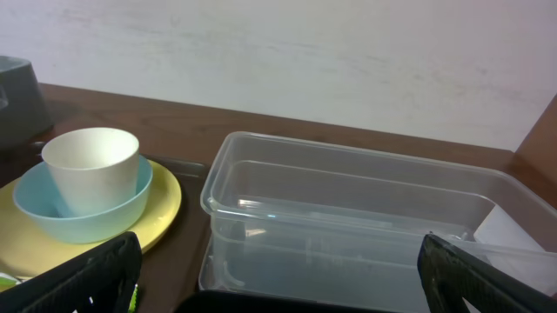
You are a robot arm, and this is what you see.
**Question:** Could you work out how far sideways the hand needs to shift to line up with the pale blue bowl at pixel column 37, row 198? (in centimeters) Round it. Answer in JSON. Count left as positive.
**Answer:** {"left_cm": 23}

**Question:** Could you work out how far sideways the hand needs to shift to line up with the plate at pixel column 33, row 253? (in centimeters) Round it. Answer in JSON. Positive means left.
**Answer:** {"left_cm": 22}

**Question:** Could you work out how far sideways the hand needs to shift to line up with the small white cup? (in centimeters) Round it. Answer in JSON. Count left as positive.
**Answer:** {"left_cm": 19}

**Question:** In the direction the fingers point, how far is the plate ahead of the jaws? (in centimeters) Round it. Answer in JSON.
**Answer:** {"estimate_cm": 12}

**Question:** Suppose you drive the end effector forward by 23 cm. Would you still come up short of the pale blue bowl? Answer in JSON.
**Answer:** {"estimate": false}

